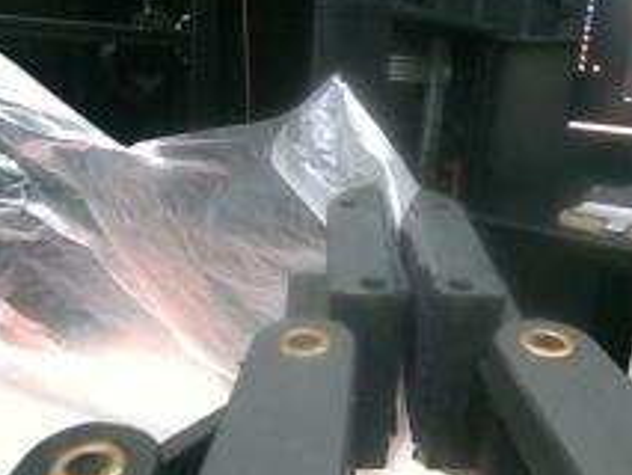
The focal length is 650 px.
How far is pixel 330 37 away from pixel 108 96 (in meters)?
0.538

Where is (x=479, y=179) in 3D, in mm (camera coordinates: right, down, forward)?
(531, -188, 2077)

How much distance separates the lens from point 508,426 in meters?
0.066

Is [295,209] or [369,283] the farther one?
[295,209]

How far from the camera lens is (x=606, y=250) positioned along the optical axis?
1.023 m

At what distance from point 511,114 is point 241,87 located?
0.873 metres

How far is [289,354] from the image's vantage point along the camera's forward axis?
6.9cm

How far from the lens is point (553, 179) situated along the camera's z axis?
1912mm

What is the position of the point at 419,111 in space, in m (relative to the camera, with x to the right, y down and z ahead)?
(0.327, -0.395, 2.003)

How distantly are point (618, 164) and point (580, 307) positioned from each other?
0.418 meters

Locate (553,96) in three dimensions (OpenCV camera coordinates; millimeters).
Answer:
(702, -416, 1870)

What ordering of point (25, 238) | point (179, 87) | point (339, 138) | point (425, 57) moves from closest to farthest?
1. point (339, 138)
2. point (25, 238)
3. point (179, 87)
4. point (425, 57)

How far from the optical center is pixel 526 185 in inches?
77.68

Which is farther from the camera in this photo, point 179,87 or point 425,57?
point 425,57

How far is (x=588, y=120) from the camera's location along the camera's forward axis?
151.1 cm

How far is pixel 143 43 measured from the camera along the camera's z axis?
55.27 inches

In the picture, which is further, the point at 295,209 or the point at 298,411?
the point at 295,209

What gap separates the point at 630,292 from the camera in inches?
63.13

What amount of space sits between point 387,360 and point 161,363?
111 millimetres

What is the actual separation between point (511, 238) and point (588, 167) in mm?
895

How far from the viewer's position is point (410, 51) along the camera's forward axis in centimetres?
192.0

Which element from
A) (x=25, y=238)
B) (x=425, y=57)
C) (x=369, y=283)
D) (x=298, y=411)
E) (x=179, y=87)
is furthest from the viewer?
(x=425, y=57)
